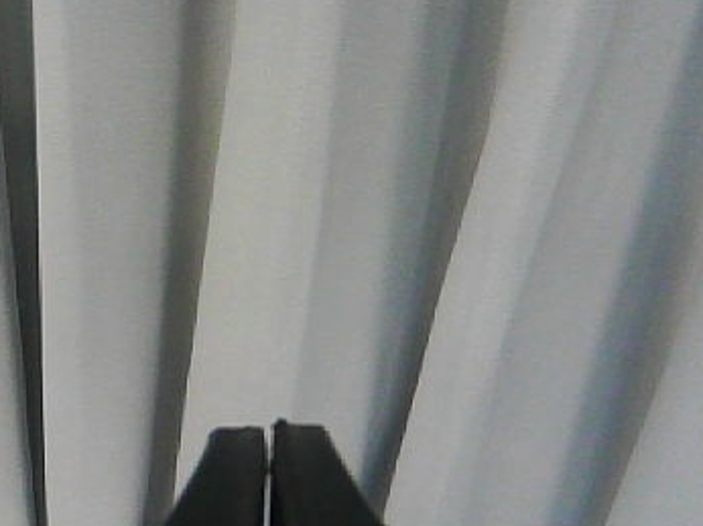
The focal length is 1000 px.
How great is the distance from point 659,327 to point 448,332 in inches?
4.40

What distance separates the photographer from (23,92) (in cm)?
54.7

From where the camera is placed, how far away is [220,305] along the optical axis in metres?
0.53

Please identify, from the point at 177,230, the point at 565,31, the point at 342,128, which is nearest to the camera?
the point at 565,31

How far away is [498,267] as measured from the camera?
1.555ft

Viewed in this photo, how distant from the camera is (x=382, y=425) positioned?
1.915ft

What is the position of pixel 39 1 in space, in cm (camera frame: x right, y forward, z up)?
(-14.6, 45.9, 12.3)

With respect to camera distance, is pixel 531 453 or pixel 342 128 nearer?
pixel 342 128

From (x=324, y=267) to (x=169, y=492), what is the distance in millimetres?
227

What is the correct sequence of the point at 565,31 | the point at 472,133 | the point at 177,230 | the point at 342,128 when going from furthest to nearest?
the point at 177,230 → the point at 472,133 → the point at 342,128 → the point at 565,31

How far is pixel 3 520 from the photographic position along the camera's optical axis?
658 mm

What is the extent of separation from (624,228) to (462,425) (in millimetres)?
127

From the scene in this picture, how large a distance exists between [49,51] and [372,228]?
180 millimetres

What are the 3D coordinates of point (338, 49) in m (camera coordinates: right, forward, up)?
(-0.006, 0.445, 0.095)

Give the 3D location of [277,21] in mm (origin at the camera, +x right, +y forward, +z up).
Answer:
(-33, 445, 108)

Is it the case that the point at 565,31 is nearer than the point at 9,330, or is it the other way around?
the point at 565,31

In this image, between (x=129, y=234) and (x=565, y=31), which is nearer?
(x=565, y=31)

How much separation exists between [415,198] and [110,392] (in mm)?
212

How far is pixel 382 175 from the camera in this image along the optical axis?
0.49m

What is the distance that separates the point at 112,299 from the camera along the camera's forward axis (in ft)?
1.79

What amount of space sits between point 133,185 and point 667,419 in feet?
0.97

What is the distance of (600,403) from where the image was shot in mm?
557

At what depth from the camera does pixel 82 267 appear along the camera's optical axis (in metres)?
0.53
